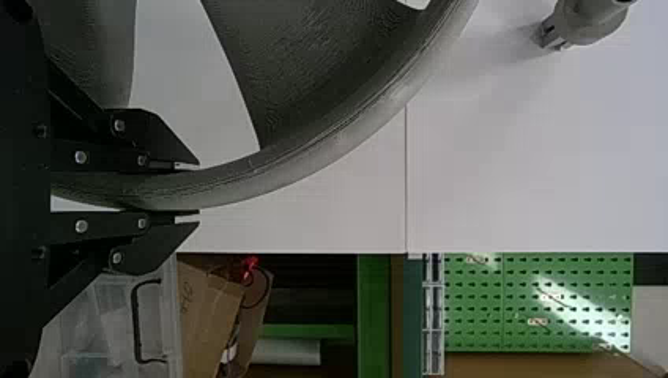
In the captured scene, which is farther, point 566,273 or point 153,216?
point 566,273

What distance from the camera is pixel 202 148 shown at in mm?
478

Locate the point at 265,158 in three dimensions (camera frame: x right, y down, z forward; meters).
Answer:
(-0.024, -0.012, 0.117)

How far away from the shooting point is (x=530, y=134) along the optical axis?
0.456m

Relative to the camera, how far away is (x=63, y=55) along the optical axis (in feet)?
0.488

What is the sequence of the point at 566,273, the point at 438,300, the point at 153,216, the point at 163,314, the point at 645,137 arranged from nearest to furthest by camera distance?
the point at 153,216 → the point at 645,137 → the point at 163,314 → the point at 438,300 → the point at 566,273

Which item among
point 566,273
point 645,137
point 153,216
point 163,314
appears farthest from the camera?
point 566,273

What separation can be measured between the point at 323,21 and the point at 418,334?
0.458 m

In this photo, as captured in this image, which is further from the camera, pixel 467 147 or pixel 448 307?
pixel 448 307

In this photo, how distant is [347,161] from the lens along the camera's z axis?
1.539 ft

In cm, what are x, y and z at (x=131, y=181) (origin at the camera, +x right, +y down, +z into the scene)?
(-7.4, -0.4, 12.3)

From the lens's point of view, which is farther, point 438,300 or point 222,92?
point 438,300

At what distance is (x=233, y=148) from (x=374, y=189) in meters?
0.203

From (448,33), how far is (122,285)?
36.24 inches

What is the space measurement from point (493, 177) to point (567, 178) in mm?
100

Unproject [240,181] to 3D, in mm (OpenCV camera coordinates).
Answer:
(-33, -4, 118)

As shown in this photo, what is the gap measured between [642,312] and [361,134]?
180.0cm

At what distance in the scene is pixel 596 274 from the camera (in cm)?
130.3

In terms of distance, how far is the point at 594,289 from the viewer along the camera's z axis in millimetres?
1306

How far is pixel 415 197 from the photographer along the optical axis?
468mm

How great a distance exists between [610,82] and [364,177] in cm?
34.9

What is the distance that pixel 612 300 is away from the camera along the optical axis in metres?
1.305

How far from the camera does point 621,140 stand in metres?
0.451
